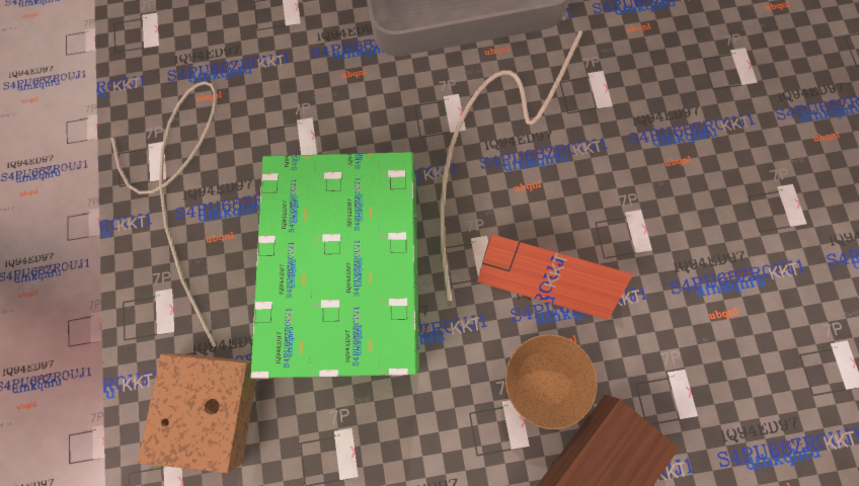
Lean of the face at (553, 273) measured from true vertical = 46°
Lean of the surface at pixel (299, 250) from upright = 90°
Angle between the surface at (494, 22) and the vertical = 0°
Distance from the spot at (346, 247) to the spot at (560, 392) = 0.246 m
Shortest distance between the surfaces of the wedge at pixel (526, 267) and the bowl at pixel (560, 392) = 0.042 m
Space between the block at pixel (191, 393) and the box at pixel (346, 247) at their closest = 0.022 m
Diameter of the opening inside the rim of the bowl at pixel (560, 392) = 0.081 m
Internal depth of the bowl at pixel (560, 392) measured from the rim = 0.027 m
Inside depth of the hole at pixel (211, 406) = 0.011 m
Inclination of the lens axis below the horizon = 78°
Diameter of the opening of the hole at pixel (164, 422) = 0.007 m
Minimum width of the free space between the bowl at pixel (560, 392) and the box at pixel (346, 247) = 0.080 m
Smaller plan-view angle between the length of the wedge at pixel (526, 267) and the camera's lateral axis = 16°
